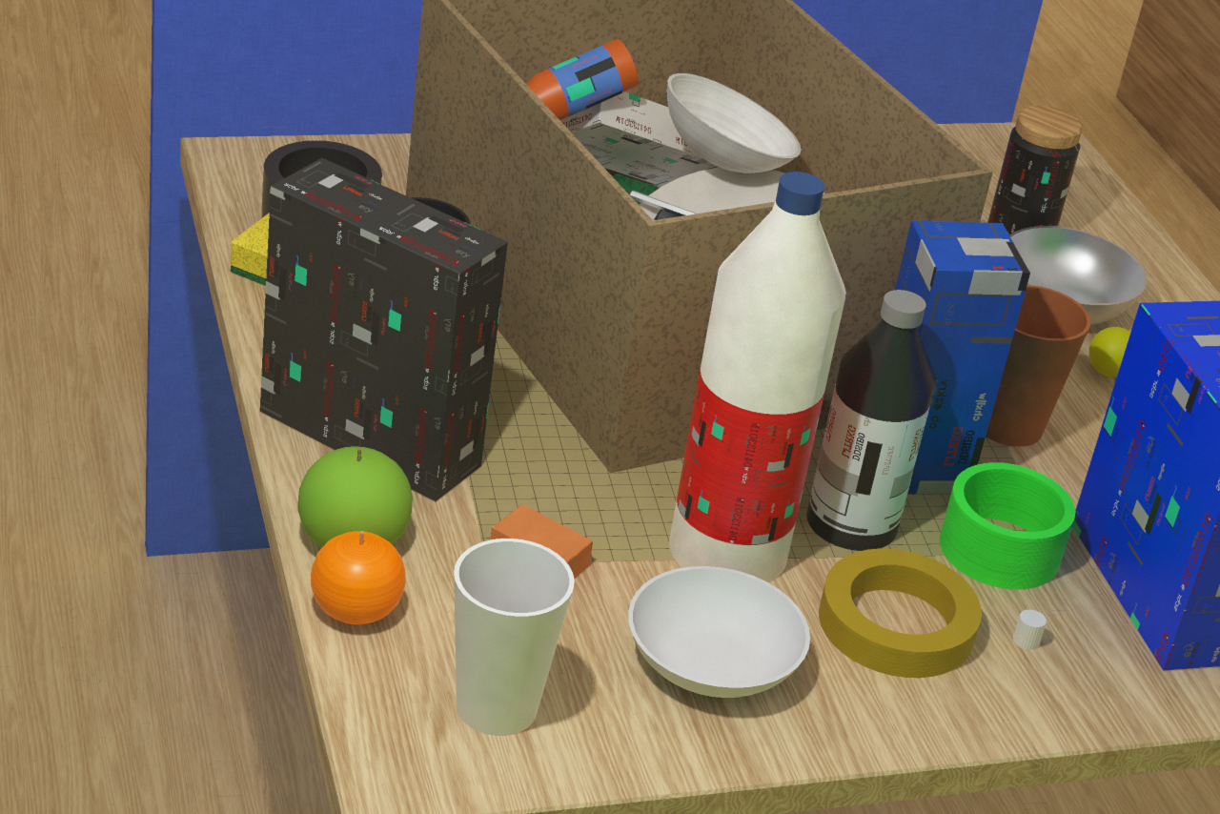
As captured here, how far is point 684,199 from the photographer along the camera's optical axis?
1.874 meters

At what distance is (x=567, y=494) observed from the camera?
1.705m

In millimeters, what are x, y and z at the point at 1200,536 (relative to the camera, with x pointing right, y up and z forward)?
(407, -89, 1567)

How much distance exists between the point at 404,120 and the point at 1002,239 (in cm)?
78.7

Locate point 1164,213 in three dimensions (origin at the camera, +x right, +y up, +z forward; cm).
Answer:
(84.4, 29.6, 346.8)

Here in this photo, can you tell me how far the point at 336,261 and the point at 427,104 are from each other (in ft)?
1.113

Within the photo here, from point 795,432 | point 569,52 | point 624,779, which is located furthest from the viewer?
point 569,52

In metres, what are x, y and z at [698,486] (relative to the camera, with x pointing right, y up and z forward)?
(0.062, -0.056, 1.607)

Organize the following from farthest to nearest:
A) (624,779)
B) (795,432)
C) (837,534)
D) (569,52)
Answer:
(569,52) → (837,534) → (795,432) → (624,779)

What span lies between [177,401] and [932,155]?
0.955 m

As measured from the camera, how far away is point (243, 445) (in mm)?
2459

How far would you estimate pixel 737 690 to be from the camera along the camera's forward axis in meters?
1.505

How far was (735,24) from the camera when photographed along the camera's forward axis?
2026mm

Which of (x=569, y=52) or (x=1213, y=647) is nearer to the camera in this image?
(x=1213, y=647)

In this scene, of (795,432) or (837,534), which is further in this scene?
(837,534)

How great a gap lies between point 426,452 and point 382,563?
0.494ft

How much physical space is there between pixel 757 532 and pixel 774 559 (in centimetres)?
3.6

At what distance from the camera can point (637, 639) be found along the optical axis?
1.529 metres

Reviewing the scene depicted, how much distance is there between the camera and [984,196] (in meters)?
1.751

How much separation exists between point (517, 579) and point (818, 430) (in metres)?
0.412

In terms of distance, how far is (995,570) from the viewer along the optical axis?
1672mm

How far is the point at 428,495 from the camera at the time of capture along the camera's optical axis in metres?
1.677
